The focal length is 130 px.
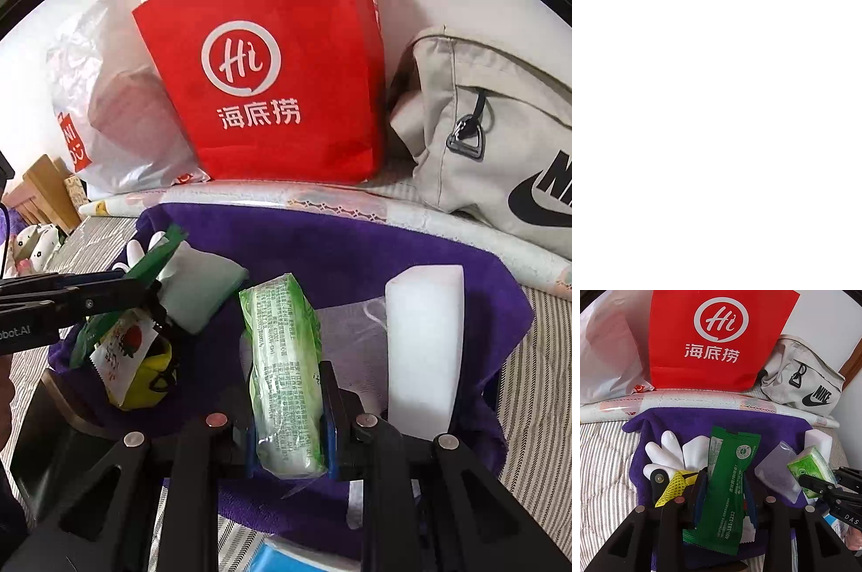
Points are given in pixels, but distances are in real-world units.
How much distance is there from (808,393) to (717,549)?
362mm

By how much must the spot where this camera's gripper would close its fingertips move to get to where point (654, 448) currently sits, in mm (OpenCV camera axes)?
(-80, -26, 13)

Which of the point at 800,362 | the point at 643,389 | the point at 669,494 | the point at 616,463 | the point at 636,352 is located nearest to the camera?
the point at 669,494

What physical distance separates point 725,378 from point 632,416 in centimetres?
19.0

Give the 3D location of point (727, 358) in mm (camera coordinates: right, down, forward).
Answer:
(12, -134, 221)

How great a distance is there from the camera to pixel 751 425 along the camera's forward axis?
0.231m

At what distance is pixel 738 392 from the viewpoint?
0.992 ft

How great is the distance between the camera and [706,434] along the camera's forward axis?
20.4cm

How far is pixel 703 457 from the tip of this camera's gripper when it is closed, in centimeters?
3.8

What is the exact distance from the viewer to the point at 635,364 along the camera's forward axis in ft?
0.615

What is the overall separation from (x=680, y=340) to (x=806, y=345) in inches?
10.85

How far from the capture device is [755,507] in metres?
0.070

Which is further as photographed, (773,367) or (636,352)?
(773,367)

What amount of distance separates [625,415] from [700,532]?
7.67 inches

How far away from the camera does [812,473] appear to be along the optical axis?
0.138 metres

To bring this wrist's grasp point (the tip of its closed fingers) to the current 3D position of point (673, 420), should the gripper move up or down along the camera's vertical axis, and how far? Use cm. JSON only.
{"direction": "up", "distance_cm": 6.0}

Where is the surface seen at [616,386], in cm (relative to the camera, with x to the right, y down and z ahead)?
(-17.7, -7.9, 16.7)

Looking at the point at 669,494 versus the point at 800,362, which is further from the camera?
the point at 800,362

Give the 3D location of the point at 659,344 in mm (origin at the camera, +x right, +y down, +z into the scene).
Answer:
(-104, -147, 172)

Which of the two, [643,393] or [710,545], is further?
[643,393]

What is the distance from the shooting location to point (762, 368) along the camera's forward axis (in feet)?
0.924

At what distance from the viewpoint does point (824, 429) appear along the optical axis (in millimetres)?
371

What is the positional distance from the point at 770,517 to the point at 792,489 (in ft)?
0.514

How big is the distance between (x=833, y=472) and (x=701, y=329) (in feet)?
1.001

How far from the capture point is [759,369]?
0.836 feet

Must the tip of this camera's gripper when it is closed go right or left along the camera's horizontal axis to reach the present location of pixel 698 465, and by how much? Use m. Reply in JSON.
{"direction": "left", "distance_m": 0.029}

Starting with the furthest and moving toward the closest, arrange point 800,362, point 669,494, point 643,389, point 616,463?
point 800,362
point 643,389
point 616,463
point 669,494
